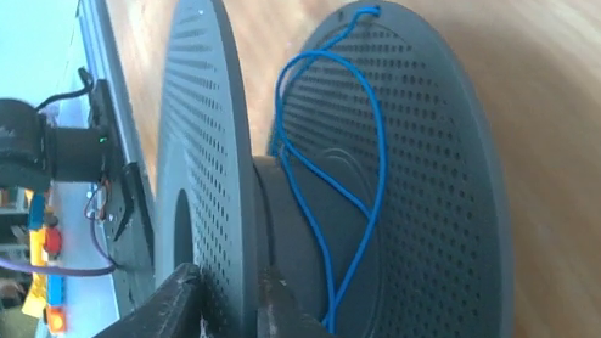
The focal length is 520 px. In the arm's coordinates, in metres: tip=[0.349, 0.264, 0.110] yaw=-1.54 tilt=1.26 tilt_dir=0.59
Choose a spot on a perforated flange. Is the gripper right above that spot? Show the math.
Perforated flange: pixel (207, 192)
Going straight down, the gripper lands at: (384, 270)
Gap right in the image ~ 0.011 m (measured in the arm's xy plane; from this camera angle, the point appears left of the landing spot)
Gap up in the image ~ 0.023 m
Image right, in the arm's axes = (cos(yaw), sin(yaw)) = (cos(-1.54), sin(-1.54)) = (0.031, -1.000)
Image up, in the arm's axes = (-sin(yaw), cos(yaw)) = (1.000, 0.031)
Move = gap right * image right + gap up * image up = 0.011 * (0.031, -1.000) + 0.023 * (1.000, 0.031) = (0.023, -0.010) m
Goal = tip + move = (0.349, 0.264) + (0.023, -0.010) = (0.372, 0.254) m
Length of the move = sqrt(0.023**2 + (-0.010)**2) = 0.025 m
Lined up (within 0.02 m)? 0.025 >= 0.02, so no
